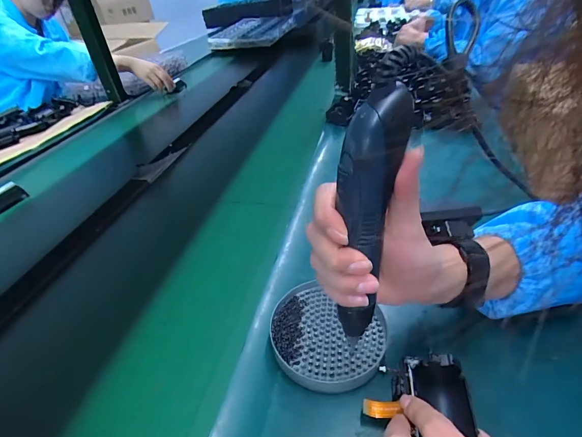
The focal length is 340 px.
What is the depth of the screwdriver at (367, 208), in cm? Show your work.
Opposite edges: (397, 81), (346, 335)
Real size across the line of sight: about 17.8 cm
Size in pixels = sqrt((397 - 346)^2 + (335 - 81)^2) = 259 px
Distance from the camera = focal length * real size / size in pixels = 340 * 17.8 / 259 = 23.4 cm
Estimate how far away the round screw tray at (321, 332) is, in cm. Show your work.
Opposite edges: (269, 337), (387, 337)
Real size across the line of sight: about 11.8 cm
Size in pixels = 387 - 269 = 118 px
Distance from the camera = focal length * real size / size in pixels = 340 * 11.8 / 118 = 34.0 cm
